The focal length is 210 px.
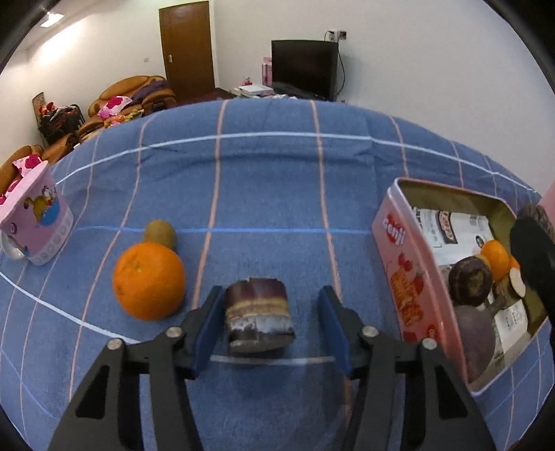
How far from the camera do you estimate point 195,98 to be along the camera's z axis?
3.206 m

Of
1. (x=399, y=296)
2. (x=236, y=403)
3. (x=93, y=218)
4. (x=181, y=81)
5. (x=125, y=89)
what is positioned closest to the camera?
(x=236, y=403)

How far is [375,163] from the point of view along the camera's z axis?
169 millimetres

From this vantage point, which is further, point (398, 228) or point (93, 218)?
point (93, 218)

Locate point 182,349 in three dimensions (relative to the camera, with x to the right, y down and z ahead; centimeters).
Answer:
(-3.4, 4.3, 6.8)

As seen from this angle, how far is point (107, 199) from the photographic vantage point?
7.05 inches

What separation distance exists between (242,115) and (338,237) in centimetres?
14.1

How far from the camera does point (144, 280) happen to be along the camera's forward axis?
0.310 ft

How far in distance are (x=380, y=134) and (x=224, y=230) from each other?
17.1 centimetres

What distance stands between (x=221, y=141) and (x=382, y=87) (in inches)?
50.66

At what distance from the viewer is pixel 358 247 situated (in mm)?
149

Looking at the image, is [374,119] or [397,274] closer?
[397,274]

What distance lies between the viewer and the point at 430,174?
0.168 metres

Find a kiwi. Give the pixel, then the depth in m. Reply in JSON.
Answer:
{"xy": [160, 233], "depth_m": 0.131}

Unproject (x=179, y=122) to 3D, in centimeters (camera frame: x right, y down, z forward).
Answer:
(-9.3, -11.5, 17.8)

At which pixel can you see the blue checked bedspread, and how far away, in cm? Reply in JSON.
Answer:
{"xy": [270, 180], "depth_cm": 17.4}

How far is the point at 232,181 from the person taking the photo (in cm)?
17.6

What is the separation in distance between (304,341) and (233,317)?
0.045 m

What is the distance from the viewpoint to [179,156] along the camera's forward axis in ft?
0.582
